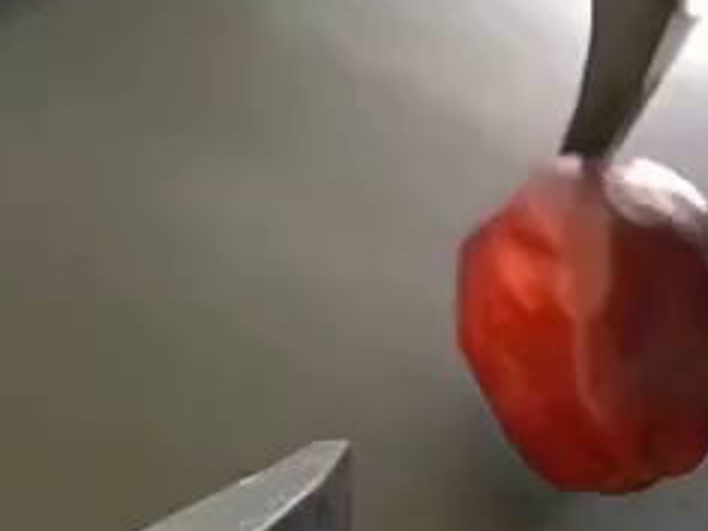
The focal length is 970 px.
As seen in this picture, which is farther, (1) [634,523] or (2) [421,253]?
(2) [421,253]

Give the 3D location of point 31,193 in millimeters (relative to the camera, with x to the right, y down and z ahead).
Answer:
(-90, -20, 301)

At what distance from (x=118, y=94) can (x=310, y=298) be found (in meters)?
0.101

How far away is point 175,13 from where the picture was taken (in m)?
0.360

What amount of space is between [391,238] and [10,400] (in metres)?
0.112

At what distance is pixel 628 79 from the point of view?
0.228 metres

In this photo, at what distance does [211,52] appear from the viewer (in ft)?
1.144

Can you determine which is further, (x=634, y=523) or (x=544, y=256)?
(x=634, y=523)

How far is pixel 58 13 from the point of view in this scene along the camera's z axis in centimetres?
35.6

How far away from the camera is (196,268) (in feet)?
0.938

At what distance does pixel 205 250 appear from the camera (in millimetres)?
290

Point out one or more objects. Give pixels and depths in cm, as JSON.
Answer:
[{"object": "apple", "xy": [601, 325], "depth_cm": 20.3}]

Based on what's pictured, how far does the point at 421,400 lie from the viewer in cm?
26.0

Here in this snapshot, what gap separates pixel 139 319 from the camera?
27.3 centimetres

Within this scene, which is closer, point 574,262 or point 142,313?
point 574,262

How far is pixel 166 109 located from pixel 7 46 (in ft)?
0.187

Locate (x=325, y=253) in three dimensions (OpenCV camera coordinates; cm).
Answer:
(-0.7, -0.3, 29.2)
